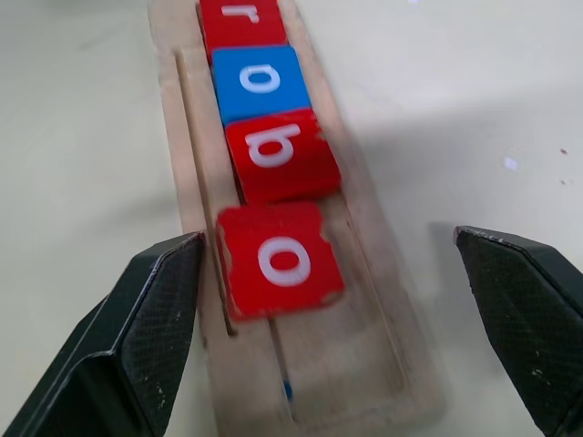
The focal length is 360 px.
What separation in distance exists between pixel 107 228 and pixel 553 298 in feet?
0.366

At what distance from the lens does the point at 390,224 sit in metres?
0.117

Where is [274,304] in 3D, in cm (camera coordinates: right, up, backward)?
(-0.3, -2.2, -9.1)

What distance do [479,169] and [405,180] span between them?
30 mm

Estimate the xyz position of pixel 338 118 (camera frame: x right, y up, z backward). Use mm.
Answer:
(19, 37, -133)

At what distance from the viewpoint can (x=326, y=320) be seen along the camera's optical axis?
0.100 metres

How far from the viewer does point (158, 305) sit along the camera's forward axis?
0.069 m

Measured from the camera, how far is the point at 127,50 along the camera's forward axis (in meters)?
0.134

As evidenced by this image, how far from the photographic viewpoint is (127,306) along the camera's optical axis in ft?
0.209

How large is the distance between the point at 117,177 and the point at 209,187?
30 millimetres

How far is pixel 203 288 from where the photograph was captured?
0.099 meters

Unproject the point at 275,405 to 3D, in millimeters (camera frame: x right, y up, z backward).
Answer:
(-3, -47, -89)

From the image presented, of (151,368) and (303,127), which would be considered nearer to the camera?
(151,368)

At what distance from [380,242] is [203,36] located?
0.333ft

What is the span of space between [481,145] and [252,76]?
90 mm

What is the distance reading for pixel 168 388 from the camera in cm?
7.2

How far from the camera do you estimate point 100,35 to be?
13.6 cm

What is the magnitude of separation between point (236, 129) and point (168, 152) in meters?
0.025

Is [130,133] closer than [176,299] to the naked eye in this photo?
No

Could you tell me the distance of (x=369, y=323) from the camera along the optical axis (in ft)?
0.330

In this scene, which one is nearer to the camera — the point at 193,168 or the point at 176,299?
the point at 176,299
